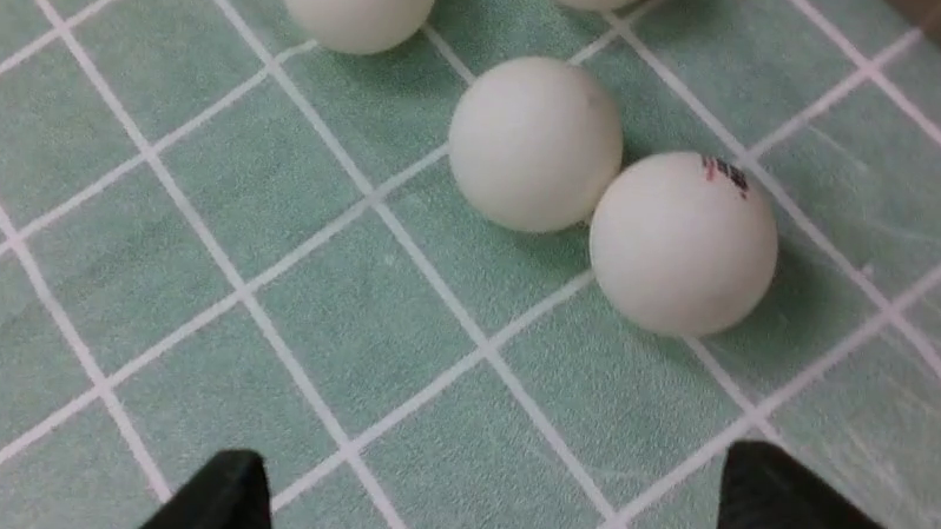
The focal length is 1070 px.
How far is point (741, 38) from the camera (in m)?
0.275
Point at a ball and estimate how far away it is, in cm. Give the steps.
Pixel: (534, 127)
Edges: (535, 57), (535, 232)
Apparent size = 232 - 57 = 175 px
Physical size ≈ 4.0 cm
Depth = focal length * physical size / apparent size = 1070 * 4.0 / 175 = 24.5 cm
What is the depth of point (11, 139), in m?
0.280
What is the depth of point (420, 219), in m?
0.263
